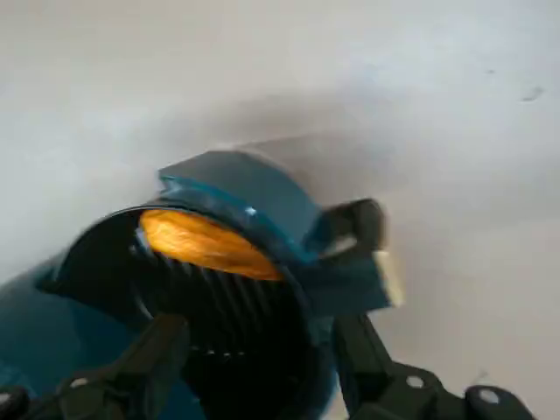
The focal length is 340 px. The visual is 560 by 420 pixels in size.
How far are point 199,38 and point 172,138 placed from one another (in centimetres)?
8.8

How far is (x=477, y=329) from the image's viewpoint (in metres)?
0.32

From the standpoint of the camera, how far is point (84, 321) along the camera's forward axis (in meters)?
0.22

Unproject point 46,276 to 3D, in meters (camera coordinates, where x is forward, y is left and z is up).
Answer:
(0.240, 0.169, -0.045)

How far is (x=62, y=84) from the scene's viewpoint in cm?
31.2

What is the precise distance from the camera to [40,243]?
1.235ft

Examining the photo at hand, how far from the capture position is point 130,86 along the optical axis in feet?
0.99

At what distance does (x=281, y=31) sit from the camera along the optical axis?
267mm

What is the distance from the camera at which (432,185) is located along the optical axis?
0.934ft

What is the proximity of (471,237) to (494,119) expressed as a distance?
0.10 metres

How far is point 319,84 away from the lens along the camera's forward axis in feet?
0.90

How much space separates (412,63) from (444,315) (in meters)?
0.23

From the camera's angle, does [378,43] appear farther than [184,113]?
No

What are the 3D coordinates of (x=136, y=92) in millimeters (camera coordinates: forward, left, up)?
(302, 132, 109)

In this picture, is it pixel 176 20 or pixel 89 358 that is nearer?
pixel 89 358

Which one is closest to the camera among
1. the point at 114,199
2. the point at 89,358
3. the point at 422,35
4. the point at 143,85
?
the point at 89,358

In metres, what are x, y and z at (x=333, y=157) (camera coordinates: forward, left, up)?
(0.291, -0.044, 0.048)

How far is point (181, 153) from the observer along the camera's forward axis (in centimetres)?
31.3

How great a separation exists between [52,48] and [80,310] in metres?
0.24

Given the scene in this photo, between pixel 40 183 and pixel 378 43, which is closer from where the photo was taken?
pixel 378 43

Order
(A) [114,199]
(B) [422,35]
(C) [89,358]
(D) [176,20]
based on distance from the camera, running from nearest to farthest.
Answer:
(C) [89,358]
(B) [422,35]
(D) [176,20]
(A) [114,199]

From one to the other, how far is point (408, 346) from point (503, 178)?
0.18m

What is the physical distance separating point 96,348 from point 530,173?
33.9 cm
